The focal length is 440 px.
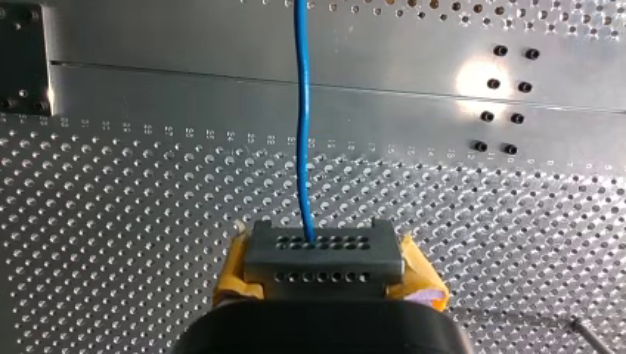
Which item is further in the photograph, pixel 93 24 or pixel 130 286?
pixel 130 286

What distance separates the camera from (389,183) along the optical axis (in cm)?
45.2

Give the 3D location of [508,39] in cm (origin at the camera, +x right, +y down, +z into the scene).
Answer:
(17.8, -13.8, 41.1)

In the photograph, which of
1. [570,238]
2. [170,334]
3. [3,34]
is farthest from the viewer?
[170,334]

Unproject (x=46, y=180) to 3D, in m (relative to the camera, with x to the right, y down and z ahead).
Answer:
(-0.271, -0.009, 0.450)

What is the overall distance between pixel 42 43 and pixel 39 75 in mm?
30

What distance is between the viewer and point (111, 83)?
1.382 ft

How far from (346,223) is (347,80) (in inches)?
5.77

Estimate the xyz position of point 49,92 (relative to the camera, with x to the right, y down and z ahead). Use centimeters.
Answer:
(-25.0, -9.2, 42.0)

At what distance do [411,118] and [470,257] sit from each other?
16.6cm

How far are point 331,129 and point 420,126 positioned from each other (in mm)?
87

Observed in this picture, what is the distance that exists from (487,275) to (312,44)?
12.02 inches

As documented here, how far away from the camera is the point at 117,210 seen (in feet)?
1.508

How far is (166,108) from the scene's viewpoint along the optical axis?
429 mm

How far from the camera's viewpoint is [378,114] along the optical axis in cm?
43.1

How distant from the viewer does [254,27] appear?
40.7 centimetres

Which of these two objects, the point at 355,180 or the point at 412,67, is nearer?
the point at 412,67

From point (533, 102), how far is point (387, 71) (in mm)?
144

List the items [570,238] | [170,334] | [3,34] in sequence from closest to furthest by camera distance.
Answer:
1. [3,34]
2. [570,238]
3. [170,334]

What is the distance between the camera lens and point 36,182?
0.451 m

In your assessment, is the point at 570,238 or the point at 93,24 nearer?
the point at 93,24

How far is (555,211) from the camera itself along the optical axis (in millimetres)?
462

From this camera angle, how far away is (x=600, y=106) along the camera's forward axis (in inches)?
16.91
